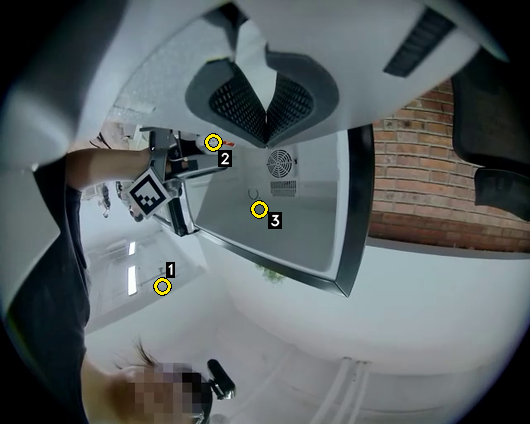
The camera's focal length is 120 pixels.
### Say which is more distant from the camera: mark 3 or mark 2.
Mark 3

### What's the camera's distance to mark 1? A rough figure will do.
About 1.08m

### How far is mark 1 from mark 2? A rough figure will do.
About 1.74m

